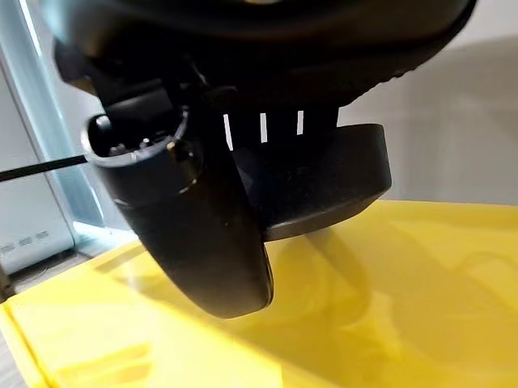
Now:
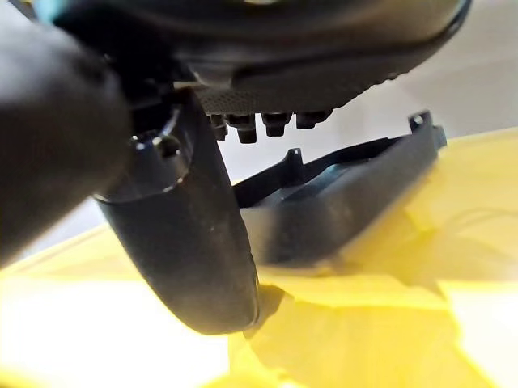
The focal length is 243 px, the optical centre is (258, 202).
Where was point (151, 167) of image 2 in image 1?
on the gripper
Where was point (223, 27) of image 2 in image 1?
on the gripper
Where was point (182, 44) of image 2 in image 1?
on the gripper
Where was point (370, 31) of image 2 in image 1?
on the gripper
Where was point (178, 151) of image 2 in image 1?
on the gripper
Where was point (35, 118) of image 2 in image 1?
moved
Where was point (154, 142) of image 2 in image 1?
moved
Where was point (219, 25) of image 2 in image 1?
on the gripper
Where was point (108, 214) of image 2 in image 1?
on the gripper
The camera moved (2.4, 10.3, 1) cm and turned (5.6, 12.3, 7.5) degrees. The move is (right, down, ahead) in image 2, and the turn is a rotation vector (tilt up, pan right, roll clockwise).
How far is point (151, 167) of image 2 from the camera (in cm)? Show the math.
In image 1: it moves with the camera, so can't triangulate
Depth ≈ 5.8 cm
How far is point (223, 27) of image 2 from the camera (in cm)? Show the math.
In image 1: it moves with the camera, so can't triangulate
Depth ≈ 5.1 cm
